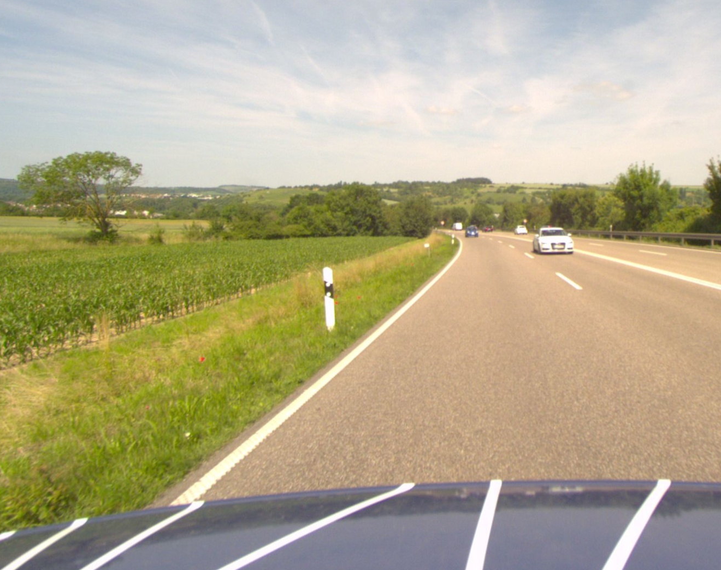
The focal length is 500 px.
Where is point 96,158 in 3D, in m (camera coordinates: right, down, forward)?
(-28.85, -15.01, 67.05)

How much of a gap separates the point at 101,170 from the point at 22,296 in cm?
5153

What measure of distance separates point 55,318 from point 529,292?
11210 mm

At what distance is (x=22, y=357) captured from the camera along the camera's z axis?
1138cm

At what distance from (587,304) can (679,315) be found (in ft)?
6.42

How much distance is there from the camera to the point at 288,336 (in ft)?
29.6

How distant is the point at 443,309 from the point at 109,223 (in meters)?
69.1

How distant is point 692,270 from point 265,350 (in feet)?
46.0

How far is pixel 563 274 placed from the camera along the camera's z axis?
1534 cm

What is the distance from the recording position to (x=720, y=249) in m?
22.5

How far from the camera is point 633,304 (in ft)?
30.0

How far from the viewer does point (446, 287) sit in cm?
1391

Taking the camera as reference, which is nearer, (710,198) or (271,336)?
(271,336)

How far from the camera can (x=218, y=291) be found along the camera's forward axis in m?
18.1

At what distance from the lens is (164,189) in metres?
70.9

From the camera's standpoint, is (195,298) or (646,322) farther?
(195,298)

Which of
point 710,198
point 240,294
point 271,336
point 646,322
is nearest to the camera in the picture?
point 646,322

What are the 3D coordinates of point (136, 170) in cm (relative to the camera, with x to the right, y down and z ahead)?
(-2557, -1423, 6892)

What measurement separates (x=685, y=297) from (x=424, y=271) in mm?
8947

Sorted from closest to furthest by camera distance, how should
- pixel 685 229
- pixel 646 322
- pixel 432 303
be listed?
pixel 646 322, pixel 432 303, pixel 685 229

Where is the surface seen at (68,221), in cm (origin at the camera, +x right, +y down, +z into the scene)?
(-3151, -770, 6771)

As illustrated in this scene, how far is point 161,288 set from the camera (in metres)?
20.9

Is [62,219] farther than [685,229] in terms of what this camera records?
Yes
